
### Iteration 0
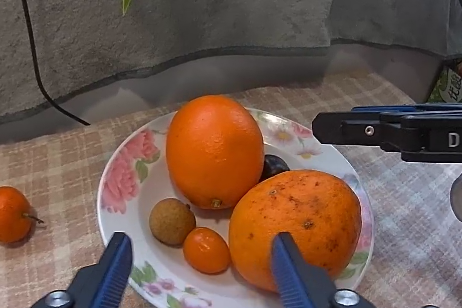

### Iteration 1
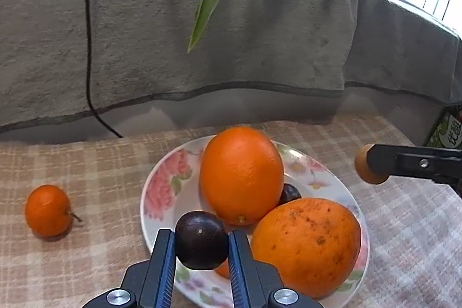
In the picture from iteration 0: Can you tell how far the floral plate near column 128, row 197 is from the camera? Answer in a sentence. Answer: I'd say 19.0 centimetres.
